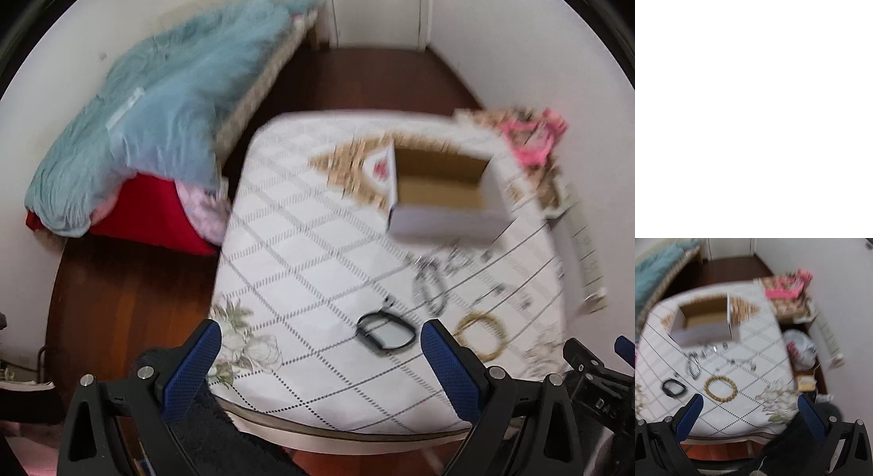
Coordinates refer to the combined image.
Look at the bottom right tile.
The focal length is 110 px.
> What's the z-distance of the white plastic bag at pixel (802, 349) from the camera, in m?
Around 0.638 metres.
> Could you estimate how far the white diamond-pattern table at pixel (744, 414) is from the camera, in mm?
Around 249 millimetres.
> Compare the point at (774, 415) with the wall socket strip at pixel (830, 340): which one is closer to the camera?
The point at (774, 415).
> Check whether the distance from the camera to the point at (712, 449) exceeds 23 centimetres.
Yes.
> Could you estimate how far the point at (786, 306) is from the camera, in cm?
Around 70.8 centimetres.
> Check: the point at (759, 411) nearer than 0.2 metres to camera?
No.
